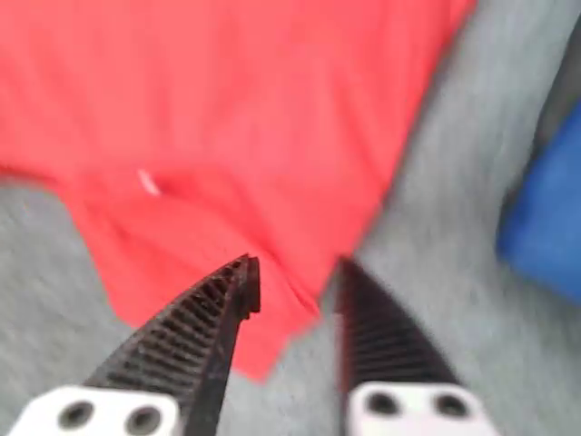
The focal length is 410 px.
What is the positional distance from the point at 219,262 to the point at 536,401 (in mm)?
176

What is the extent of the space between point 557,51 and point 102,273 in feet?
0.759

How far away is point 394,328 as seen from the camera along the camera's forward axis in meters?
0.100

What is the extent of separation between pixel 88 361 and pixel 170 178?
4.08 inches

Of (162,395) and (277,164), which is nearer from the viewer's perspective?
(162,395)

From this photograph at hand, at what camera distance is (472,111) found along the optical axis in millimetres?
185

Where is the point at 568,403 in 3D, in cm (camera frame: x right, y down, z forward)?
(14.5, 9.7, 20.9)

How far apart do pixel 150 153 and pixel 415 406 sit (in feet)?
0.513

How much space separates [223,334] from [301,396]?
127 millimetres

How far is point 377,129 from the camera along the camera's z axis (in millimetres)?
186

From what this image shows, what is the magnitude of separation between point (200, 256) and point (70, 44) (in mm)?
110

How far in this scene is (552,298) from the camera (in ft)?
0.657

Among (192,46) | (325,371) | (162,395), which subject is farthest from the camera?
(325,371)

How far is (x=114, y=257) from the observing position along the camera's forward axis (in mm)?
199

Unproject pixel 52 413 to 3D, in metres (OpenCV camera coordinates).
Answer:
(-0.041, 0.035, 0.072)

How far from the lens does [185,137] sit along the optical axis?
188mm

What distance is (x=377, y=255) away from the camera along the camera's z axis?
197mm

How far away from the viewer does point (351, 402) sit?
76 millimetres

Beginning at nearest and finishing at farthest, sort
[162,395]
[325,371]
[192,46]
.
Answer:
1. [162,395]
2. [192,46]
3. [325,371]

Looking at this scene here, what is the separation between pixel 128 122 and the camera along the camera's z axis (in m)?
0.187

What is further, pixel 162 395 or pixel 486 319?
pixel 486 319

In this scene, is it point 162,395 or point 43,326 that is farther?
point 43,326

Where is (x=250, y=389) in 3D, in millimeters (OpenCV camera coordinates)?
(-18, 89, 211)
